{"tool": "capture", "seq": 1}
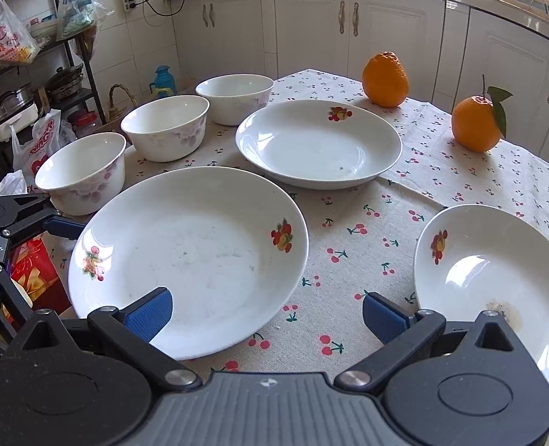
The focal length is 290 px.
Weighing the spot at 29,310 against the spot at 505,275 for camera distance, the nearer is the spot at 29,310.
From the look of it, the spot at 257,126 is 13.6 inches from the camera.
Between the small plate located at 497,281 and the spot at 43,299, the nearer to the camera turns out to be the small plate located at 497,281.
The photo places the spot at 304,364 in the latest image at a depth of 6.7 inches.
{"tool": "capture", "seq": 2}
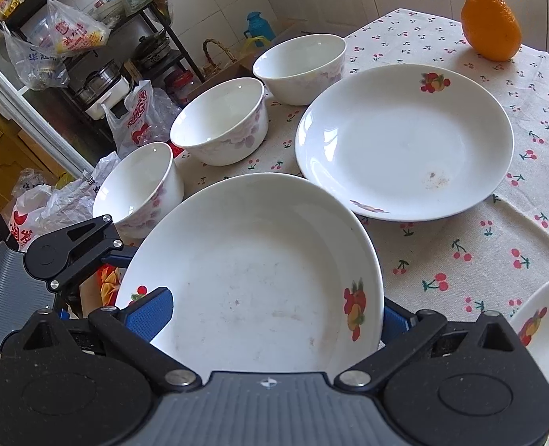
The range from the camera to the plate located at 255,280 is 6.7 inches.
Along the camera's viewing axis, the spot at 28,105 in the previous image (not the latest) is 34.5 inches out.
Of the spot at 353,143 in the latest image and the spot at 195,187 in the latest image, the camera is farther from the spot at 195,187 in the latest image.
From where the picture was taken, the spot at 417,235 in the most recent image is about 7.6 inches away.
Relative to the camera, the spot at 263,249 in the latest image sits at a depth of 7.0 inches.
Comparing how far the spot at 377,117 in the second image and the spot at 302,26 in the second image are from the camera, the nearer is the spot at 377,117 in the second image.
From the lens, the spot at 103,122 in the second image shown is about 45.6 inches away.
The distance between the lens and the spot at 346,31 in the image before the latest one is 38.5 inches.
